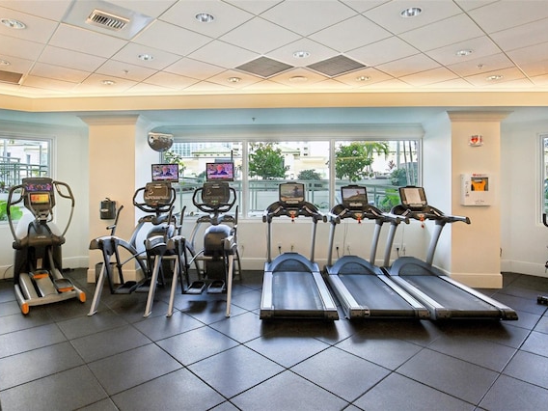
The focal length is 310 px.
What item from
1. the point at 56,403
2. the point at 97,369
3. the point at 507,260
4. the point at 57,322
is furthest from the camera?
the point at 507,260

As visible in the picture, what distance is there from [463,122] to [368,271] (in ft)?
9.33

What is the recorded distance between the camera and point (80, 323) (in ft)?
11.4

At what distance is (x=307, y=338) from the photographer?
318cm

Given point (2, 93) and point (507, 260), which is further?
point (507, 260)

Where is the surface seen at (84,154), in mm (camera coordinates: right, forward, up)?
(-3755, 6038, 1004)

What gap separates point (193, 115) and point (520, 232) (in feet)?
20.7

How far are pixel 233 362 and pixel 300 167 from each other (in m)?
4.29

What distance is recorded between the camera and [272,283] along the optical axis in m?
4.48

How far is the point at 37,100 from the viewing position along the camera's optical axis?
4830 mm

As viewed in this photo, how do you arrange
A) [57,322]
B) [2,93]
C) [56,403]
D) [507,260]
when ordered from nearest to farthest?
1. [56,403]
2. [57,322]
3. [2,93]
4. [507,260]

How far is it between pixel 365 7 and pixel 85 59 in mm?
3203

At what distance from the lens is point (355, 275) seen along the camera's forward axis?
4.95 meters

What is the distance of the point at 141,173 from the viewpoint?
5440 mm

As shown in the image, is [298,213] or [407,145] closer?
[298,213]

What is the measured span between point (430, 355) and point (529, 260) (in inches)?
172

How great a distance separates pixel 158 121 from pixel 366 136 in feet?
13.1

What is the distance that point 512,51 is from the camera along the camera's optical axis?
3.53 meters

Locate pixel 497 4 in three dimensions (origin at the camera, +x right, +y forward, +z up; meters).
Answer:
(1.90, 2.68, 1.71)

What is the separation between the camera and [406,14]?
9.23ft

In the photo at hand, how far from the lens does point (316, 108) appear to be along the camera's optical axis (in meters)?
4.86

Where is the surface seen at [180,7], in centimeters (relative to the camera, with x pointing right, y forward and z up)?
(-81, 266, 172)
